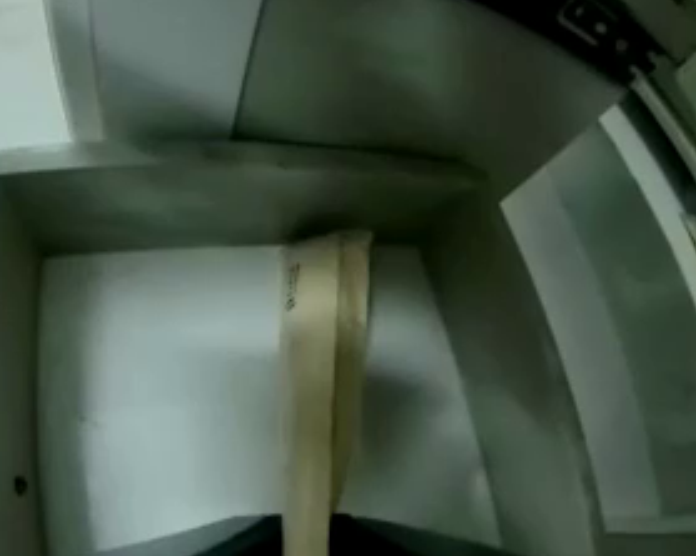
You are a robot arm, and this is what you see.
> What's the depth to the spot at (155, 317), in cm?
15.6
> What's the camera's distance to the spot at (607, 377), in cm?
35.2
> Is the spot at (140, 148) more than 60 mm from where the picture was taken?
yep
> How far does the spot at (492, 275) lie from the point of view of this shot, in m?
0.183
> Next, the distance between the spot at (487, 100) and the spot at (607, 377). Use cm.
33.4
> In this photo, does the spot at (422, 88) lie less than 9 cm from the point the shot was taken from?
nope
